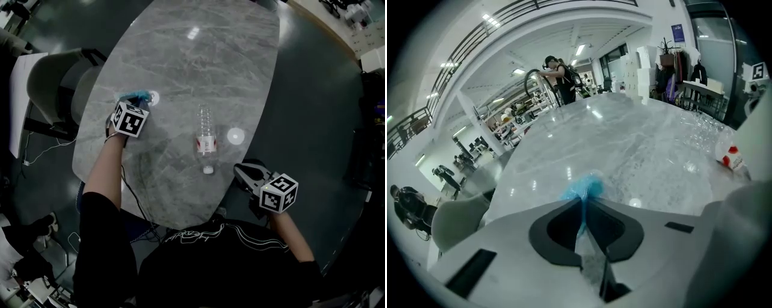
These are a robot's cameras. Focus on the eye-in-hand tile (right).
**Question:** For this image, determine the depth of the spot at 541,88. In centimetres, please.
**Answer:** Close to 164.0 centimetres.

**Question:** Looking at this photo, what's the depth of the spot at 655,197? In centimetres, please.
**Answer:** I'd estimate 9.0 centimetres.

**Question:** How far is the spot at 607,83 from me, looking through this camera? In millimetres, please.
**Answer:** About 3411 millimetres.

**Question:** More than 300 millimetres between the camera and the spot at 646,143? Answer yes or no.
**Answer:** no

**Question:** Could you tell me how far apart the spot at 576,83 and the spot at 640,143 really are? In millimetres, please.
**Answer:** About 1672 millimetres.

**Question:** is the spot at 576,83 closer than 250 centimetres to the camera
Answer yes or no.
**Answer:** yes

